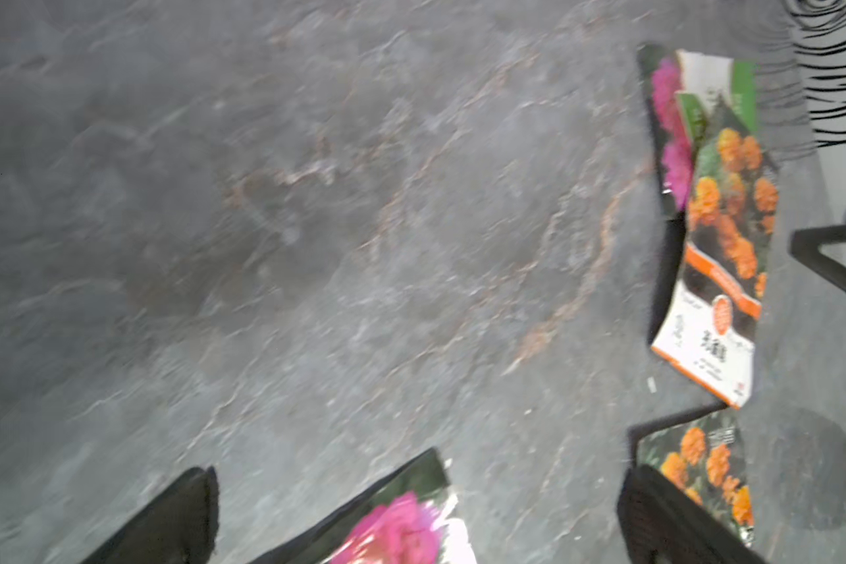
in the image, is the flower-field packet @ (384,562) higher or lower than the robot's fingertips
Lower
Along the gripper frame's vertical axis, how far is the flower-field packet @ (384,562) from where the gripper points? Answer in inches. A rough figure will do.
Down: 3 in
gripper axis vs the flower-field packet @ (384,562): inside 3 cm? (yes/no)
No
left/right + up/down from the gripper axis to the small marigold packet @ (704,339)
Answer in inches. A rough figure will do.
Right: 7 in, down: 4 in
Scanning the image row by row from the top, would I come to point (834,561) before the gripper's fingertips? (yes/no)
No
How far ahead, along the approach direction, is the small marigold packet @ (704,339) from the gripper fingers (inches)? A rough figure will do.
6 in
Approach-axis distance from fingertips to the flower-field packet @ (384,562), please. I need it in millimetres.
27 mm
